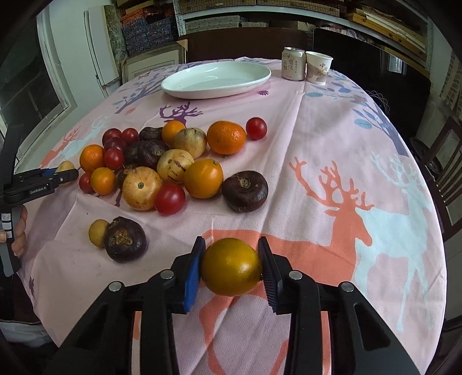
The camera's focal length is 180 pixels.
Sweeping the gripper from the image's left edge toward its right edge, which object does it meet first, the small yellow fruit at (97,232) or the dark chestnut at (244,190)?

The small yellow fruit

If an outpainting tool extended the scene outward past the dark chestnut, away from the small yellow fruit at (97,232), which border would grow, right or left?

Right

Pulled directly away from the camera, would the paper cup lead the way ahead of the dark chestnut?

Yes

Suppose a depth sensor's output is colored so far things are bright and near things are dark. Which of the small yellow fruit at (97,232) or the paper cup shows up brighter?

The paper cup

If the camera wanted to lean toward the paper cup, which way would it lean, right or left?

Right

